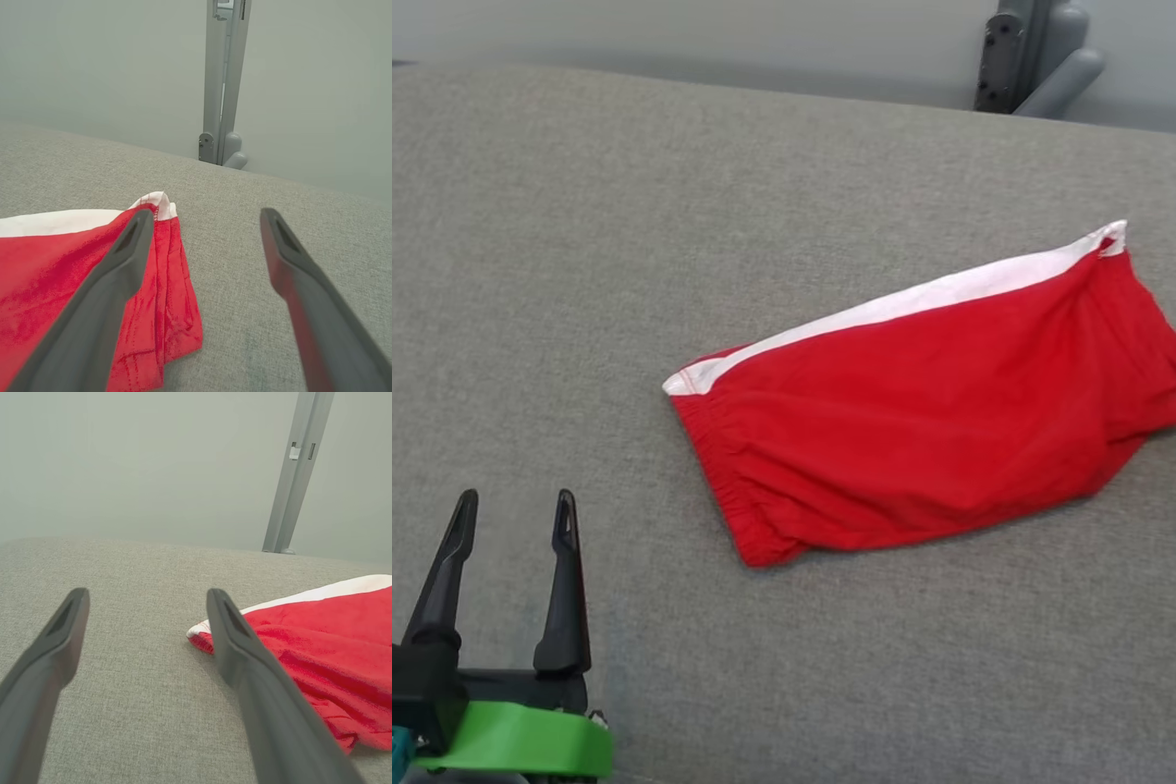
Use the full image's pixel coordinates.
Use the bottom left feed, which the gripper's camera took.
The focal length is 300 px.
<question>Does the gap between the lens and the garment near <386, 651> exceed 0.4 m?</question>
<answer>No</answer>
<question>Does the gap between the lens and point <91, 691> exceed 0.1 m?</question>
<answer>Yes</answer>
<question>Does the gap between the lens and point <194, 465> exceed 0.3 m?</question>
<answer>Yes</answer>
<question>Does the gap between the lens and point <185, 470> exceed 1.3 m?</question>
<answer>No</answer>
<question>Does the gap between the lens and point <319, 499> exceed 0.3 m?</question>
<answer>Yes</answer>
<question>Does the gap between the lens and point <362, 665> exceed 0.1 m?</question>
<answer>Yes</answer>
